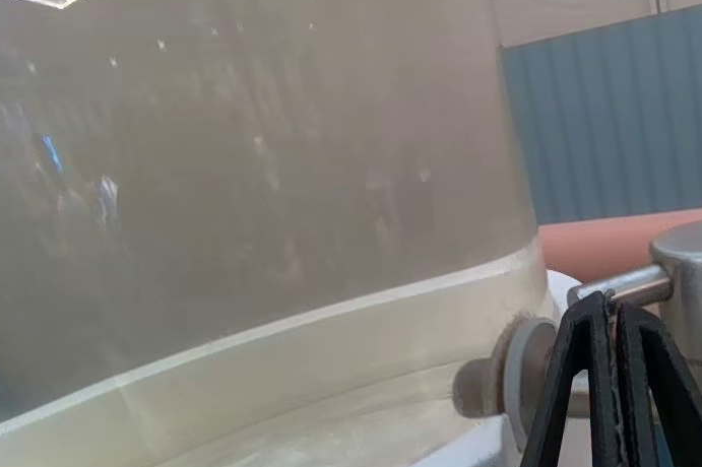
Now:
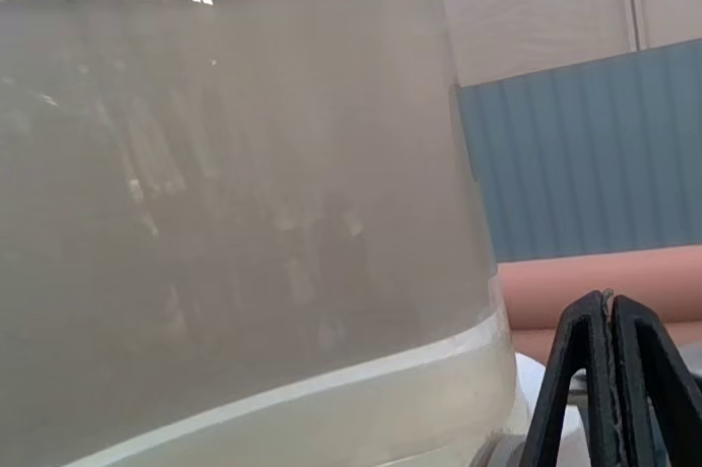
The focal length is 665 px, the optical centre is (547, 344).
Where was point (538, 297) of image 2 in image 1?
[566, 253]
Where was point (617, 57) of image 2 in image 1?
[638, 20]
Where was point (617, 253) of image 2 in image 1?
[637, 216]
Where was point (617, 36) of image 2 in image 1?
out of view
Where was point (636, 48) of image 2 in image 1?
[657, 10]
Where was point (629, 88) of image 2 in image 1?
[650, 51]
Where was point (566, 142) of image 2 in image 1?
[587, 106]
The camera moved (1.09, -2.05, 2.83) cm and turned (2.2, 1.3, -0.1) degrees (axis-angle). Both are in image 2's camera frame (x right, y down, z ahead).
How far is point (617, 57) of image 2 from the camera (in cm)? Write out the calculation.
Match in image 1: (638, 20)
Lens distortion: small
With the camera's turn undone = (638, 20) rotated by (-2.2, -1.3, 0.1) degrees = (622, 52)
Shift in x = 622 - 617 = 5 px, too small to triangulate
Depth by eye: about 96.3 cm
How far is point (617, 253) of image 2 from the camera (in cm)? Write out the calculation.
Match in image 1: (637, 216)
Lens distortion: small
With the camera's turn undone = (637, 216) rotated by (-2.2, -1.3, 0.1) degrees = (621, 243)
Shift in y = 243 - 253 = -10 px
Pixels from centre = 243 - 344 = -101 px
Depth = (focal length * move down - pixels from centre * move ahead) / shift = (665 * (-2.05) - (-101) * 2.83) / (-10) = (-1363.25 - (-285.83)) / (-10) = -1077.42 / (-10) = 107.7 cm
